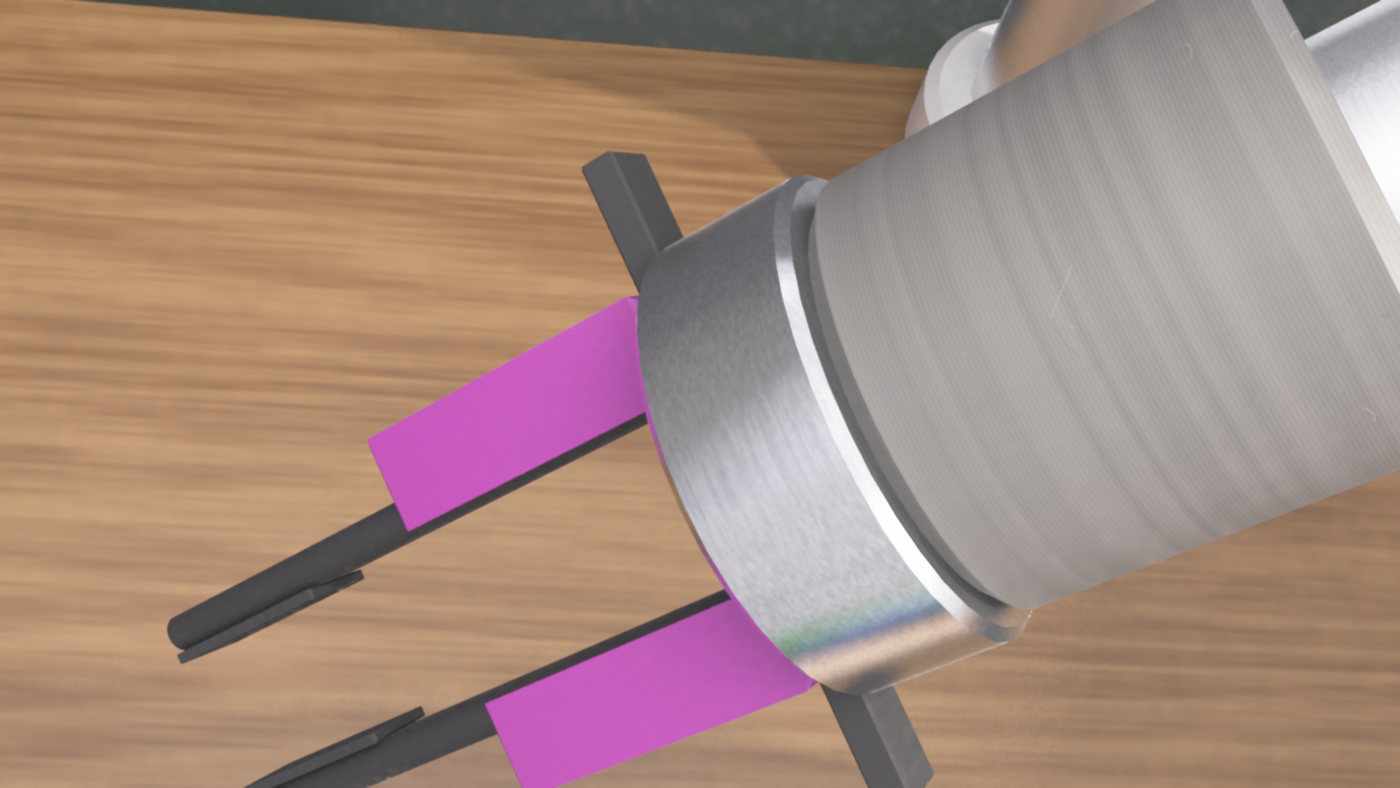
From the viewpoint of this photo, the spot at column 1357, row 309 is 15.3 cm away.
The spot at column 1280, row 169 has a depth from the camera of 15.3 cm.
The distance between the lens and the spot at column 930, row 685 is 42.0 cm.
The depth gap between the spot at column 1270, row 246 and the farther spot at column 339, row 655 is 25.1 cm.
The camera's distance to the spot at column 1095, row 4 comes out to 38.8 cm.
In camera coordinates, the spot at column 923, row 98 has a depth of 46.3 cm.
